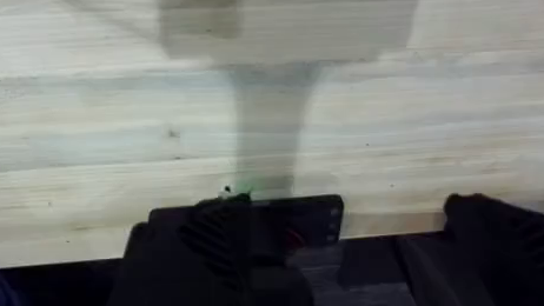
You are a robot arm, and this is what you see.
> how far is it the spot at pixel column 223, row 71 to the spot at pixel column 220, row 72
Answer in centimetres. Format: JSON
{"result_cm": 0.2}
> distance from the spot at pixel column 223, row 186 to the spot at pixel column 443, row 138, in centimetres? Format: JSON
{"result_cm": 21.9}
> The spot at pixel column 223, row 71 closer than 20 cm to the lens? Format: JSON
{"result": false}
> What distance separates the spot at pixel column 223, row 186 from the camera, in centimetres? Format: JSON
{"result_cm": 42.5}
